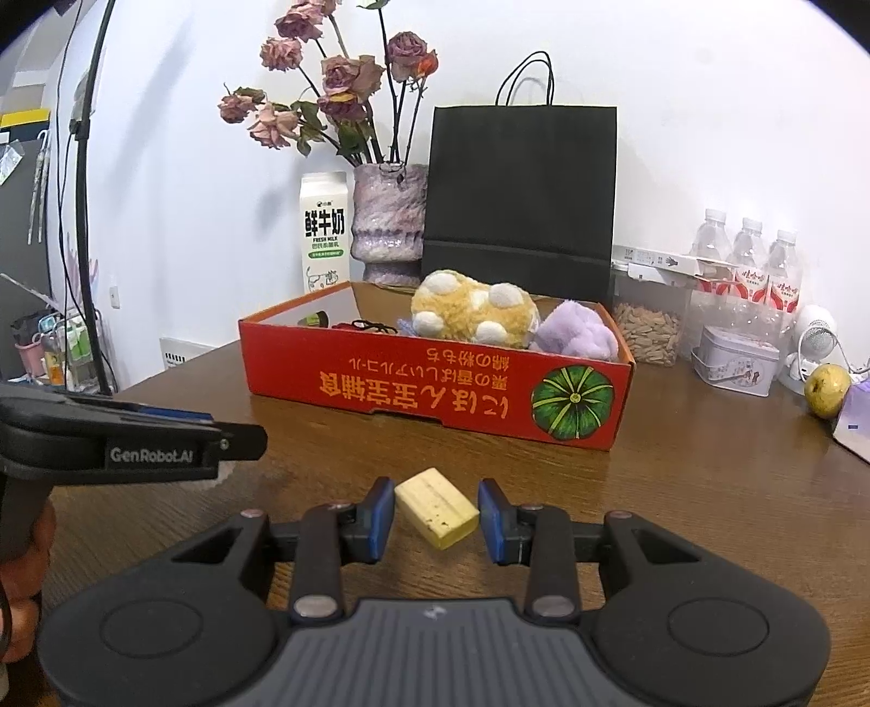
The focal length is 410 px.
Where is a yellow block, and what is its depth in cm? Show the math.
Pixel: (436, 507)
Opposite edges: (414, 526), (458, 490)
Size in the image = sqrt((458 - 414)^2 + (526 - 490)^2) = 57 px
Real size: about 2.1 cm
Depth = focal length * real size / size in the image = 410 * 2.1 / 57 = 15.1 cm
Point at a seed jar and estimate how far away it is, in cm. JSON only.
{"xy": [650, 332], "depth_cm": 46.2}
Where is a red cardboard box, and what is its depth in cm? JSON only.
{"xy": [435, 395], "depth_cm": 30.1}
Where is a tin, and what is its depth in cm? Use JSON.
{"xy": [734, 367], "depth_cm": 39.5}
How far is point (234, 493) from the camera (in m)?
0.226
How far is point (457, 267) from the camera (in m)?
0.527
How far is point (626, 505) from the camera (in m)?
0.228
